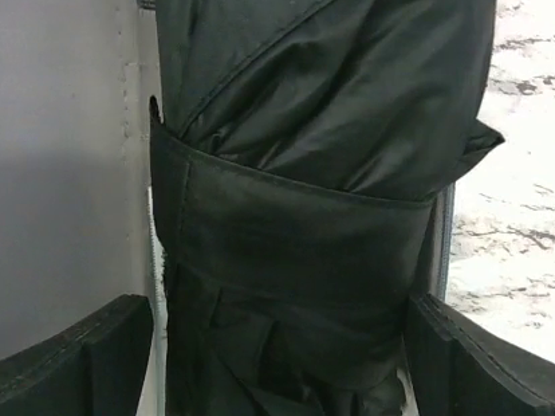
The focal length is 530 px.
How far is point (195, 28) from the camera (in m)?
0.108
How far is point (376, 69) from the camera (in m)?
0.104
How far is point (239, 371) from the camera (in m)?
0.124
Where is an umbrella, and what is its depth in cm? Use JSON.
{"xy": [326, 38], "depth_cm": 10.2}
